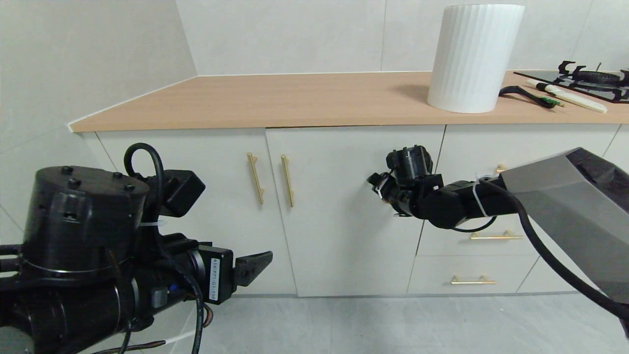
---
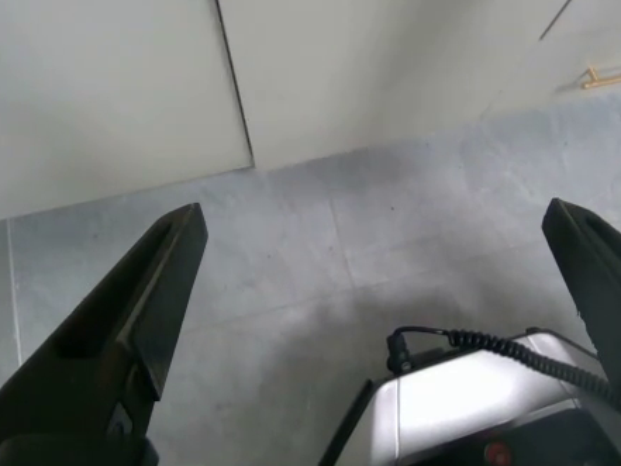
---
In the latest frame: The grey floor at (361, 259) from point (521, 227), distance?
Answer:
32.4 cm.
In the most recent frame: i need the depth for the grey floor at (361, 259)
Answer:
82.2 cm.
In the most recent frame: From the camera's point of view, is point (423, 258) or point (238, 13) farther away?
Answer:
Point (423, 258).
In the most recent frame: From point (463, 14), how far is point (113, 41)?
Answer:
37.4 cm.
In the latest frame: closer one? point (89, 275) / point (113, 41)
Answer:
Point (113, 41).
